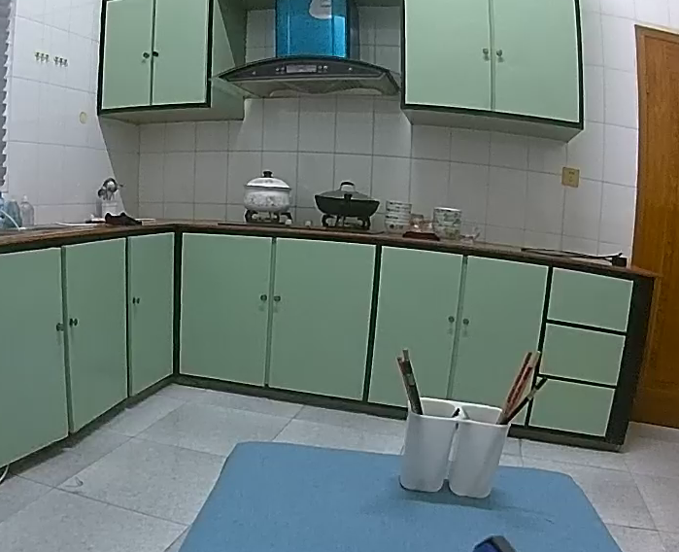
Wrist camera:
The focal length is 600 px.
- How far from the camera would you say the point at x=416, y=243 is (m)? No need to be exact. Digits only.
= 2.5
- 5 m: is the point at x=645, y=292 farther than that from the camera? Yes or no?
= no
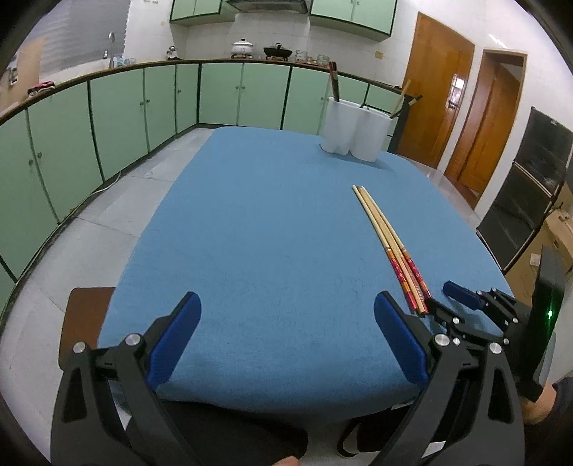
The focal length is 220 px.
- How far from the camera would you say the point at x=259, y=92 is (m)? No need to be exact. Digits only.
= 1.8
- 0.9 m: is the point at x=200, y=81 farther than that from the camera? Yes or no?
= yes
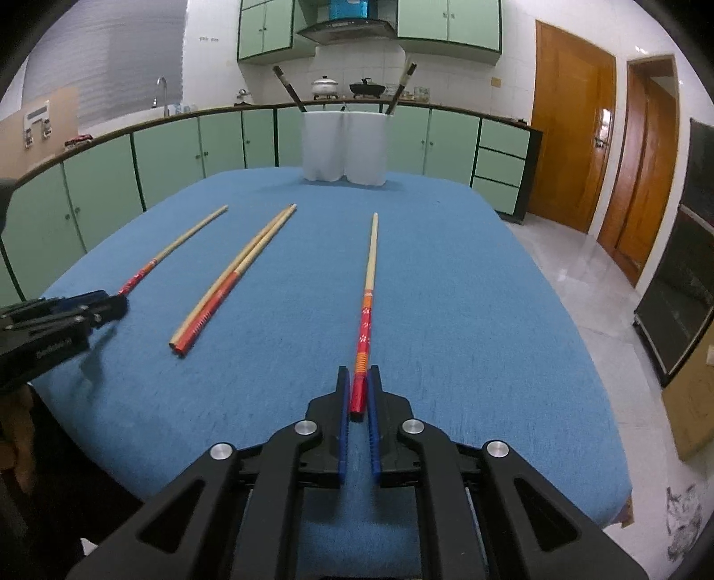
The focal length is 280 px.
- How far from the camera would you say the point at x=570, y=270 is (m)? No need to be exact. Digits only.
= 1.3
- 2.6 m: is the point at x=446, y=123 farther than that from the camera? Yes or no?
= no
